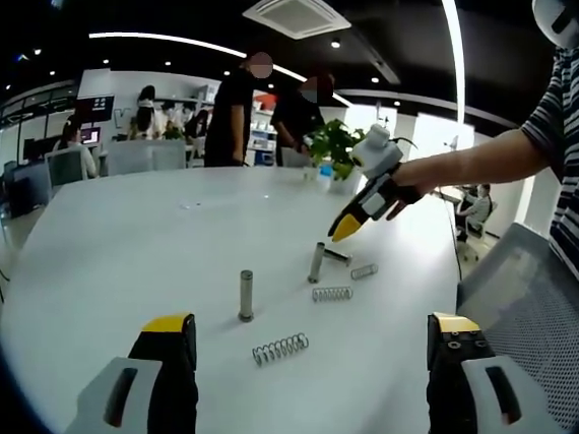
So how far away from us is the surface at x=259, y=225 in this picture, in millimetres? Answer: 452 millimetres
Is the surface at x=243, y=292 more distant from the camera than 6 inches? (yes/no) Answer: yes
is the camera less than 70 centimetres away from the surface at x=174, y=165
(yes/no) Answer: no
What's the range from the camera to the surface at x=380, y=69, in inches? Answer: 115.8 inches
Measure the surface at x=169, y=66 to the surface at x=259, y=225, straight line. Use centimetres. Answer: 530.6 centimetres
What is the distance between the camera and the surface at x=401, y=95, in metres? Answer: 3.556 metres
